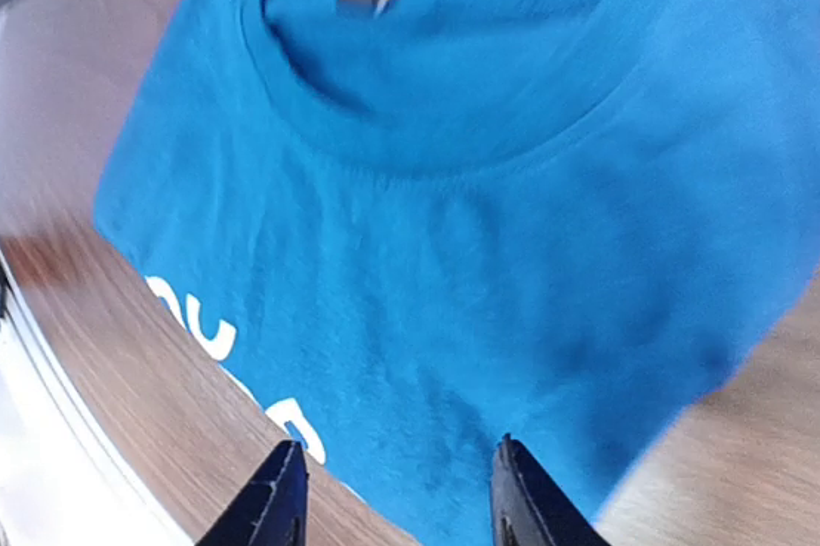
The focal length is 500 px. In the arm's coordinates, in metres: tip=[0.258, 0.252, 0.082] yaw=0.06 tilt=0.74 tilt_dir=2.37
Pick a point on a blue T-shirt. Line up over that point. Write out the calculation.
Blue T-shirt: at (472, 188)
Where the gripper would land: (491, 403)
Error right in the image: about -0.002 m
Error up in the image: about 0.062 m
Image right, in the arm's axes = (cos(yaw), sin(yaw)) = (cos(0.06), sin(0.06)) = (0.998, 0.060)
Image up, in the arm's axes = (-sin(yaw), cos(yaw)) = (-0.060, 0.998)
Move = error right * image right + error up * image up = -0.002 * (0.998, 0.060) + 0.062 * (-0.060, 0.998) = (-0.006, 0.062) m
Goal = tip + move = (0.258, 0.252) + (-0.006, 0.062) = (0.252, 0.314) m
Length of the move = sqrt((-0.006)^2 + 0.062^2) = 0.062 m
Lined up before moving (within 0.02 m)? 0.062 >= 0.02, so no
